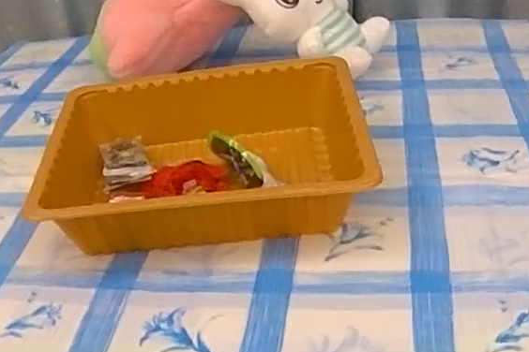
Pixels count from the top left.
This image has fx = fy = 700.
Prompt: In this image, is the tray narrower than 100 millimetres? Reply YES or NO.
Response: NO

